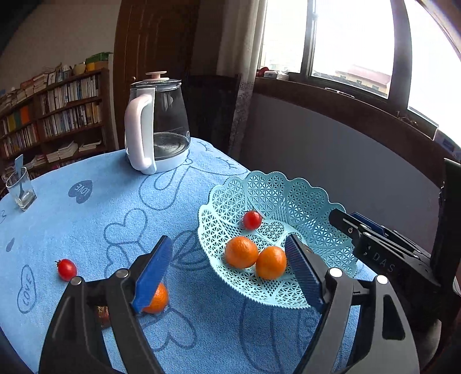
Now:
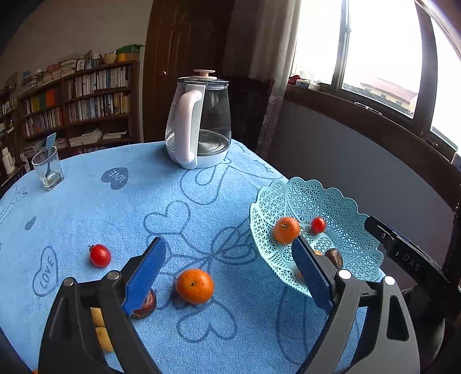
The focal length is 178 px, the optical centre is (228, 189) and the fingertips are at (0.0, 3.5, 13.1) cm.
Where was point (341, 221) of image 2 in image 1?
[311, 212]
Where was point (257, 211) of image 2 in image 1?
[210, 212]
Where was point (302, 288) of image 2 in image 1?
[265, 292]
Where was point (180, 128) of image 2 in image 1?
[131, 135]
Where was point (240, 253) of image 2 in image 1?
[197, 258]
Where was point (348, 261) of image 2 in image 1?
[322, 256]
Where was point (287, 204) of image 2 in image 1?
[248, 201]
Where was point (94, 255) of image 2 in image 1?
[61, 270]
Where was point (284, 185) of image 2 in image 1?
[242, 181]
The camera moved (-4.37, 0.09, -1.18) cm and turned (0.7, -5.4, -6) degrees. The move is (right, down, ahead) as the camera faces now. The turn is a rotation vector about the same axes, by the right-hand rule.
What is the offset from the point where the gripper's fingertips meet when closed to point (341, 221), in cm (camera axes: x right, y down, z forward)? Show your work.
Same point in image 1: (311, 212)
Lens distortion: too large to triangulate
Depth by eye ~ 26.2 cm
Right of the camera ~ 19.8 cm
Down from the camera ~ 5.6 cm
Offset = (right, down, depth) - fingertips = (19.8, 5.6, 26.2) - (0.0, 3.5, 13.1) = (19.8, 2.1, 13.1) cm
Would the fingertips close on that exact spot? no
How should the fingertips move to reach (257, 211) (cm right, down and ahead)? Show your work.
Same point in image 1: (210, 212)
Lens distortion: small
With the camera's turn undone = (210, 212) rotated by (-0.7, 5.4, 6) degrees = (224, 213)
Disparity in x = 224 - 257 = -33 px
Pixels from centre = 224 - 228 = -4 px
Depth = (focal length * move right - pixels from centre * move ahead) / disparity = (178 * (-4.37) - (-4) * (-1.18)) / (-33) = (-777.86 - 4.72) / (-33) = -782.58 / (-33) = 23.7 cm
Right of the camera = (x - centre x) * depth / focal length = (257 - 228) * 23.7 / 178 = 3.9 cm
Down from the camera = (y - centre y) * depth / focal length = (211 - 189) * 23.7 / 178 = 2.9 cm
Offset = (right, down, depth) - fingertips = (3.9, 2.9, 23.7) - (0.0, 3.5, 13.1) = (3.9, -0.6, 10.6) cm
Would the fingertips close on that exact spot? no
